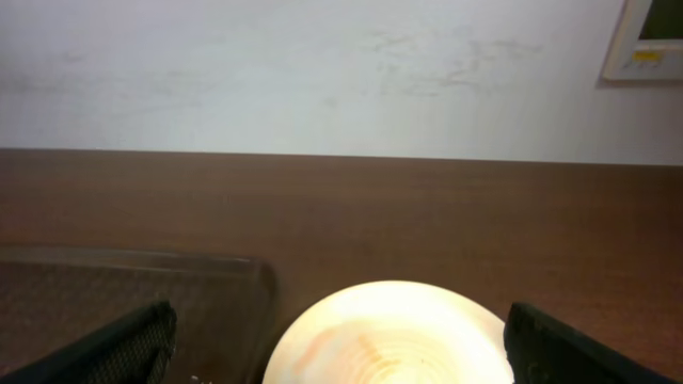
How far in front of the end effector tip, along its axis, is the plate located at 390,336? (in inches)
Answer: Approximately 5.3 in.
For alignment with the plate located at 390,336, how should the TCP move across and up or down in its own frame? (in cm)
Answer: Right by 4.1 cm, down by 15.4 cm.
